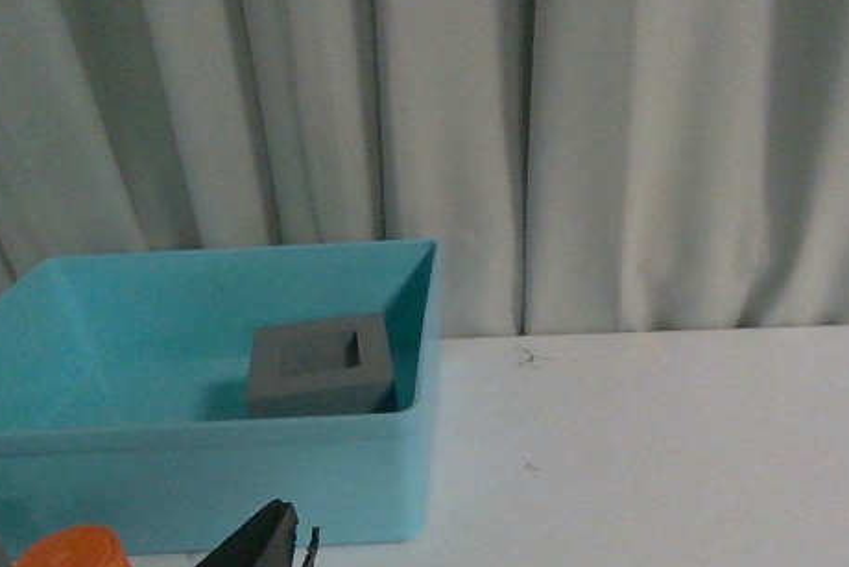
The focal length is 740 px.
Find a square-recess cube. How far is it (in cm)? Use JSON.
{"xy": [316, 368], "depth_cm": 49.1}
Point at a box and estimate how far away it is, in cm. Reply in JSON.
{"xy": [87, 401], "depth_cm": 59.0}
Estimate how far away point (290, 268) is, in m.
0.597
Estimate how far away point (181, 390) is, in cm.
60.0
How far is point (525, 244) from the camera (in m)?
0.613
